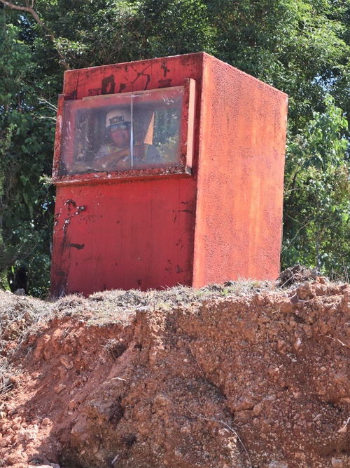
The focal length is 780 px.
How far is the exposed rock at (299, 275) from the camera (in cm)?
580.9
